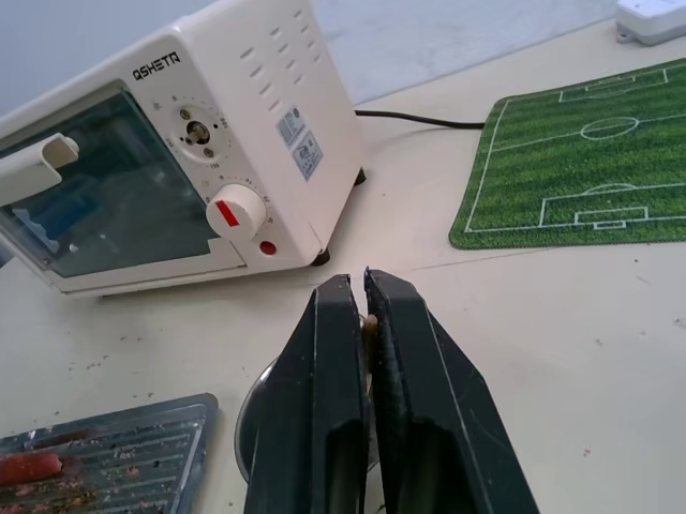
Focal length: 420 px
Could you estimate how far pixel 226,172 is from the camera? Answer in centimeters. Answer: 30.0 cm
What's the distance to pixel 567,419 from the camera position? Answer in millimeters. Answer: 183 mm
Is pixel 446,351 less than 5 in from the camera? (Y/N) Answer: Y
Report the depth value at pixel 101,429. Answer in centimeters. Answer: 29.8 cm
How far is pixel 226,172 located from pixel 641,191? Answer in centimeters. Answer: 27.3 cm
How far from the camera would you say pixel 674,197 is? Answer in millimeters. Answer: 247 mm
